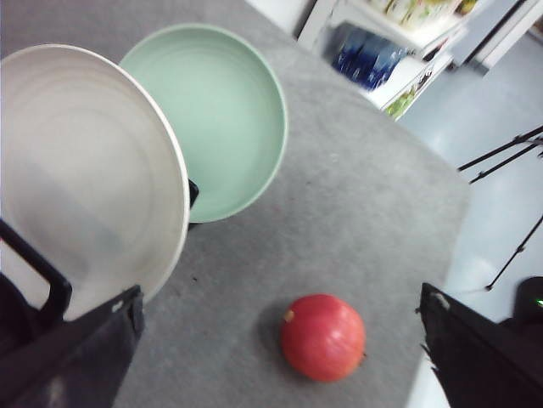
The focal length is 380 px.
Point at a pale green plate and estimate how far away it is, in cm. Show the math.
Pixel: (217, 93)
Endpoints: (177, 25), (255, 198)
Size in the image = √((255 - 177)² + (198 - 25)²) = 190 px
Physical size ≈ 20.9 cm
Distance from the camera = focal length · physical size / size in the image = 380 · 20.9 / 190 = 41.8 cm
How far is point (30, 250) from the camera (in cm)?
28.6
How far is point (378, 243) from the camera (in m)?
0.580
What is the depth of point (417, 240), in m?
0.625
